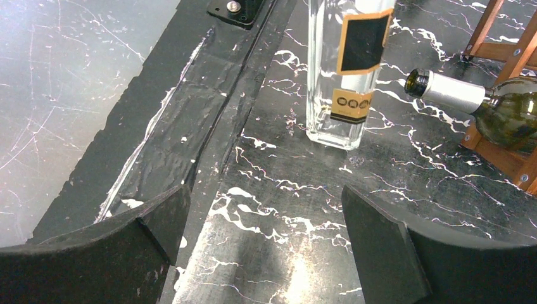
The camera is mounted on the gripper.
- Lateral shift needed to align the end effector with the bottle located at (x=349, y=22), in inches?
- Around 2.5 inches right.
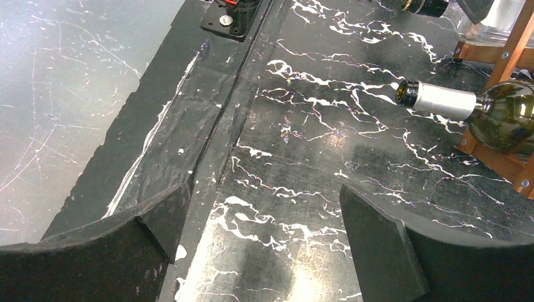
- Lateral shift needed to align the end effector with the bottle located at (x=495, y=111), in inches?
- Around 8.9 inches right.
